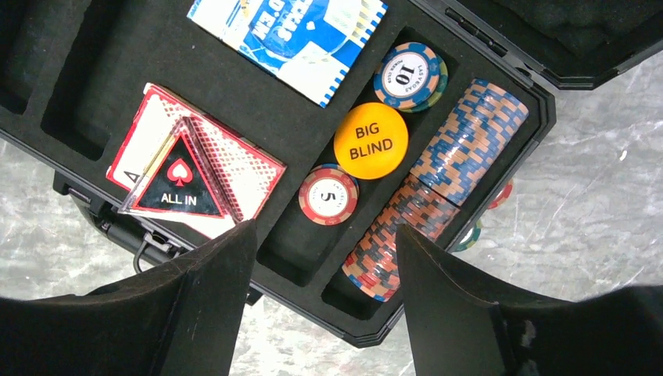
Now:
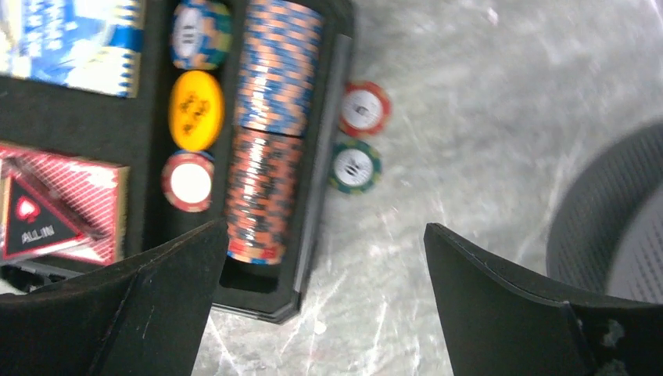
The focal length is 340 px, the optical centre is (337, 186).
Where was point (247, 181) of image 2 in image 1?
hidden
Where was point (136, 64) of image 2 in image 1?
[342, 80]
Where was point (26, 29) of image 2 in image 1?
[263, 9]
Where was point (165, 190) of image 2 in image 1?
[300, 194]
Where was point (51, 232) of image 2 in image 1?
[193, 202]
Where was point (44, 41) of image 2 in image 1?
[275, 27]
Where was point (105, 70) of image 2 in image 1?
[317, 77]
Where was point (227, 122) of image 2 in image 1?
[403, 168]
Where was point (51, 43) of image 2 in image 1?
[282, 32]
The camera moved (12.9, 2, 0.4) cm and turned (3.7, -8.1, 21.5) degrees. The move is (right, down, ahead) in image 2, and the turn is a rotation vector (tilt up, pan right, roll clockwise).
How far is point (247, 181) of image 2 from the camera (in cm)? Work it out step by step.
Match in image 1: hidden, so can't triangulate
Estimated depth ≈ 19.1 cm
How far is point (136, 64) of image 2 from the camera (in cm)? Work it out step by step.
Match in image 1: (342, 80)
Lens distortion: small
With the camera's turn undone = (342, 80) rotated by (-3.7, 8.1, -21.5) degrees = (354, 99)
Disparity in x = 354 − 136 = 218 px
Pixels from centre = 354 − 337 = 17 px
Depth = (focal length × move right − pixels from centre × move ahead) ÷ disparity = (340 × 12.9 − 17 × 0.4) ÷ 218 = (4386 − 6.8) ÷ 218 = 4379.2 ÷ 218 = 20.1 cm
